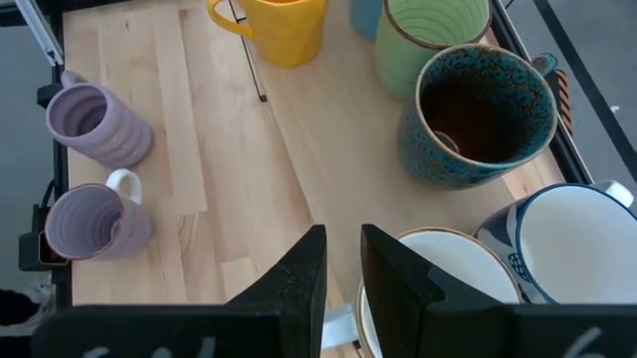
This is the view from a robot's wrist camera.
[request] What's the purple mug at 92,112's width? (in centimetres)
[reply] 8.6 centimeters or so.
[request] How far from the camera would you say the purple mug at 92,112 is? (in centimetres)
[reply] I'd estimate 43.4 centimeters.
[request] For the log: distance between the pale handle at 339,328 and the purple mug at 92,112? (in centimetres)
[reply] They're about 44.1 centimeters apart.
